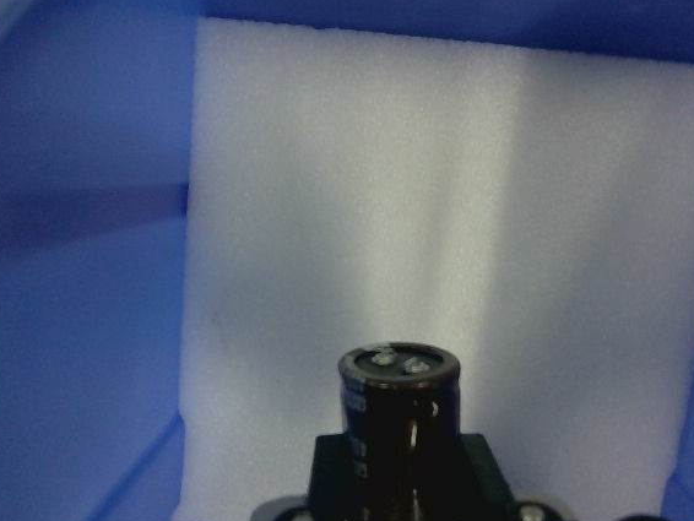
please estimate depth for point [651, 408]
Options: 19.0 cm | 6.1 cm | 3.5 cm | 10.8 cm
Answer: 19.0 cm
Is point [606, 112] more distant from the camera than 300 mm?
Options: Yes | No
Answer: No
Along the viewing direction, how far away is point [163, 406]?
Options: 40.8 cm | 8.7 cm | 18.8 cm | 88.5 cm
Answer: 18.8 cm
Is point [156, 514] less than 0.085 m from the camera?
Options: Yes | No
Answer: No
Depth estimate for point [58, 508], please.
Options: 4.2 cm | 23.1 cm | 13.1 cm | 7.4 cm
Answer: 13.1 cm
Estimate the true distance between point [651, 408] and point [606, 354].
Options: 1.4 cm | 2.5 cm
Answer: 2.5 cm
